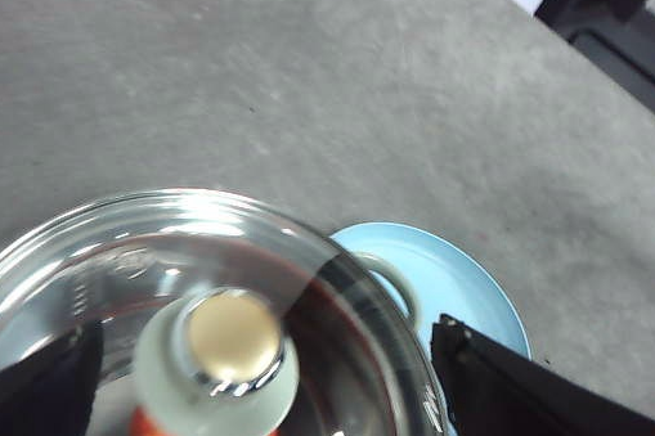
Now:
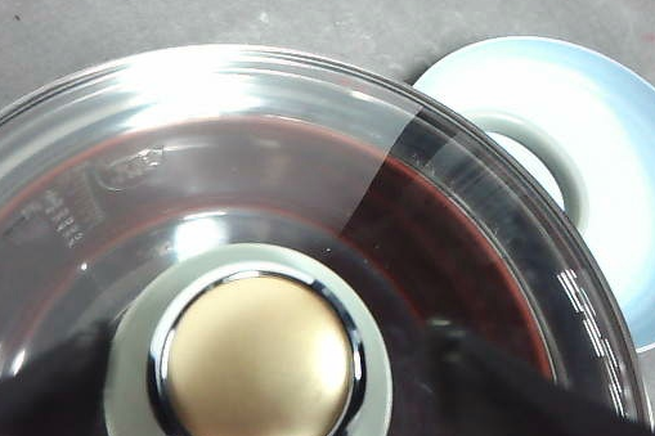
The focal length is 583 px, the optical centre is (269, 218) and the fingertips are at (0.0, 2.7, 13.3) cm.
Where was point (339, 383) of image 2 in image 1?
[272, 351]
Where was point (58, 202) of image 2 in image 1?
[81, 278]
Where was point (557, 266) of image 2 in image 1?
[405, 357]
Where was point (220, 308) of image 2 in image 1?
[216, 306]
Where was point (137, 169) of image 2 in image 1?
[137, 264]
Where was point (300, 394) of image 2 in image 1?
[252, 350]
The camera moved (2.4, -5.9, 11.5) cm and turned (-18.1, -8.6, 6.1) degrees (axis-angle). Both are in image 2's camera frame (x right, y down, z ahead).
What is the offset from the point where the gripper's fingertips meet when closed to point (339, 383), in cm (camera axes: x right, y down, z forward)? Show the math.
In image 1: (272, 351)
Lens distortion: small
Corrected for the turn = (272, 351) rotated by (18.1, 8.6, -6.1) degrees = (364, 159)
Parallax in y = 159 - 383 = -224 px
Pixels from centre = 159 - 218 = -59 px
Depth = (focal length · move down - pixels from centre · move ahead) / parallax = (583 · (-5.9) - (-59) · 11.5) / (-224) = (-3439.7 - (-678.5)) / (-224) = -2761.2 / (-224) = 12.3 cm
Right of the camera = (x - centre x) · depth / focal length = (339 - 269) · 12.3 / 583 = 1.5 cm
Down from the camera = (y - centre y) · depth / focal length = (383 - 218) · 12.3 / 583 = 3.5 cm
Offset = (right, down, depth) - fingertips = (1.5, 3.5, 12.3) - (0.0, 2.7, 13.3) = (1.5, 0.8, -1.0) cm
Between the fingers? yes
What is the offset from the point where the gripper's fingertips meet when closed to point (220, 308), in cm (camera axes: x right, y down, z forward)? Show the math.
In image 1: (216, 306)
Lens distortion: small
Corrected for the turn = (216, 306) rotated by (18.1, 8.6, -6.1) degrees = (304, 121)
Parallax in y = 121 - 308 = -187 px
Pixels from centre = 121 - 218 = -97 px
Depth = (focal length · move down - pixels from centre · move ahead) / parallax = (583 · (-5.9) - (-97) · 11.5) / (-187) = (-3439.7 - (-1115.5)) / (-187) = -2324.2 / (-187) = 12.4 cm
Right of the camera = (x - centre x) · depth / focal length = (220 - 269) · 12.4 / 583 = -1.0 cm
Down from the camera = (y - centre y) · depth / focal length = (308 - 218) · 12.4 / 583 = 1.9 cm
Offset = (right, down, depth) - fingertips = (-1.0, 1.9, 12.4) - (0.0, 2.7, 13.3) = (-1.0, -0.8, -0.9) cm
Between the fingers? maybe
